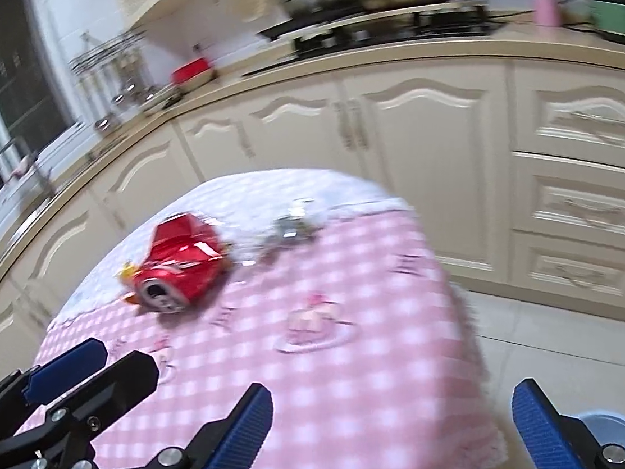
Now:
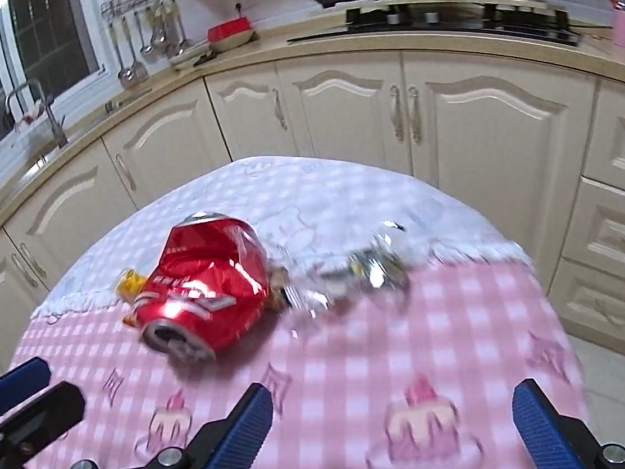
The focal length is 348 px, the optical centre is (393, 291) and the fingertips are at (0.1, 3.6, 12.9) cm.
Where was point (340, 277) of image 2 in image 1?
[269, 240]
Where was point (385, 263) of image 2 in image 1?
[295, 225]
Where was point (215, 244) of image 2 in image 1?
[184, 232]
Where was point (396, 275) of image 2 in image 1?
[305, 232]
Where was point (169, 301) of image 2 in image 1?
[155, 268]
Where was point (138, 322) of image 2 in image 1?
[136, 292]
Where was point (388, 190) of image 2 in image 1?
[311, 182]
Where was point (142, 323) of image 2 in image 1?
[138, 286]
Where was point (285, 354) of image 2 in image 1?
[234, 295]
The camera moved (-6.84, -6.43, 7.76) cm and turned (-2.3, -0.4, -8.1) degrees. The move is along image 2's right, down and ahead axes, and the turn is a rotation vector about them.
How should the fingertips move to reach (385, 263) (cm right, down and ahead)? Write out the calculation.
Match in image 1: (295, 225)
Lens distortion: small
With the camera's turn undone = (295, 225) rotated by (2.3, 0.4, 8.1) degrees = (308, 197)
Disparity in x = 308 - 385 = -77 px
Pixels from centre = 308 - 393 = -85 px
Depth = (focal length * move right - pixels from centre * move ahead) / disparity = (348 * (-6.84) - (-85) * 7.76) / (-77) = (-2380.32 - (-659.6)) / (-77) = -1720.72 / (-77) = 22.3 cm
Right of the camera = (x - centre x) * depth / focal length = (385 - 393) * 22.3 / 348 = -0.5 cm
Down from the camera = (y - centre y) * depth / focal length = (263 - 291) * 22.3 / 348 = -1.8 cm
Offset = (right, down, depth) - fingertips = (-0.5, -1.8, 22.3) - (0.1, 3.6, 12.9) = (-0.6, -5.4, 9.4) cm
Between the fingers? no
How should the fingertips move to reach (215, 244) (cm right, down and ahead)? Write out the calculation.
Match in image 1: (184, 232)
Lens distortion: too large to triangulate
Depth by eye ≈ 20.8 cm
Right of the camera ≈ -11.8 cm
Down from the camera ≈ -3.1 cm
Offset = (right, down, depth) - fingertips = (-11.8, -3.1, 20.8) - (0.1, 3.6, 12.9) = (-11.9, -6.7, 7.9) cm
Between the fingers? no
